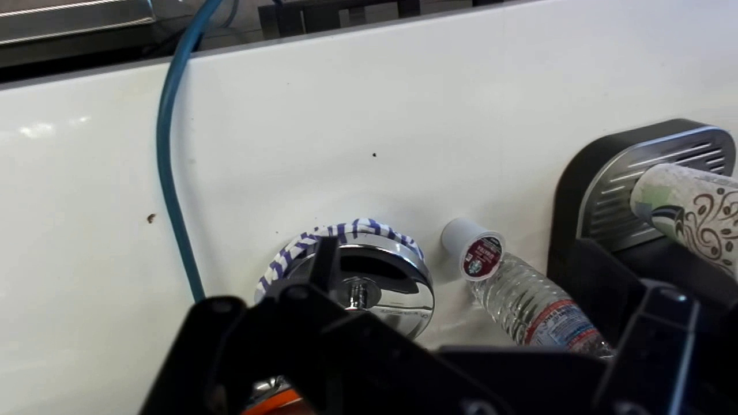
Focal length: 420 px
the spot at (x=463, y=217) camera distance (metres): 0.413
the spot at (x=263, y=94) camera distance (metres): 0.305
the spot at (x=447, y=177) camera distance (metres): 0.387
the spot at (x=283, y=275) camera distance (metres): 0.325
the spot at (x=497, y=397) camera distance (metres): 0.073
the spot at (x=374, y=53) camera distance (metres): 0.319
